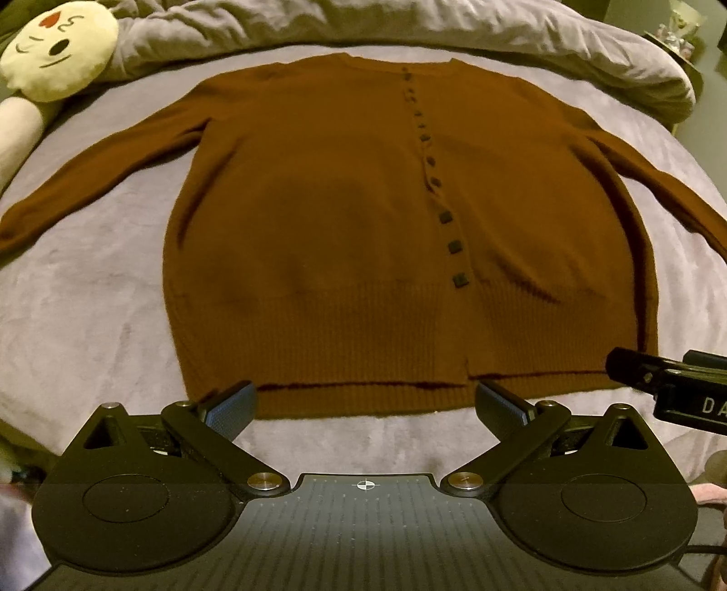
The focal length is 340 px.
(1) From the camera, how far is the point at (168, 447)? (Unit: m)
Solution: approximately 0.079 meters
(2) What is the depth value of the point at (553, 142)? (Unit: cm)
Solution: approximately 34.1 centimeters
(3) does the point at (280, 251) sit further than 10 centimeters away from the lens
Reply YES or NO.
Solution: YES
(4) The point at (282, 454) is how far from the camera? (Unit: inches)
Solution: approximately 7.5 inches
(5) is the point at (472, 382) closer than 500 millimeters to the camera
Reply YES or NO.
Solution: YES
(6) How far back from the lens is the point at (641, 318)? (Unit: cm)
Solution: approximately 22.7 centimeters
